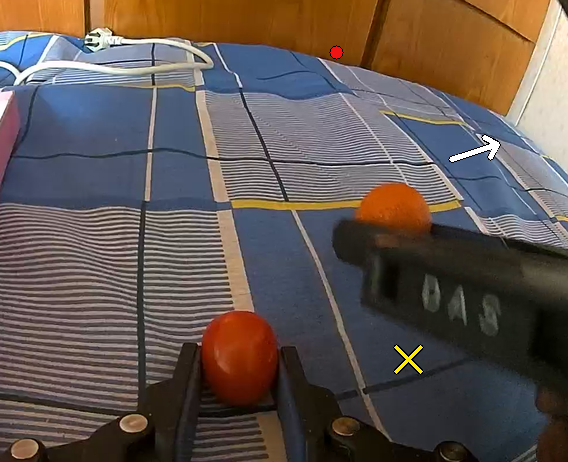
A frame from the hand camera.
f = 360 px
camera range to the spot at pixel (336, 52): 0.464 metres
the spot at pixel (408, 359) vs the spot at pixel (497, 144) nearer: The spot at pixel (408, 359)
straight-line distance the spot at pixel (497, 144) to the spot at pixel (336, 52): 0.249 metres
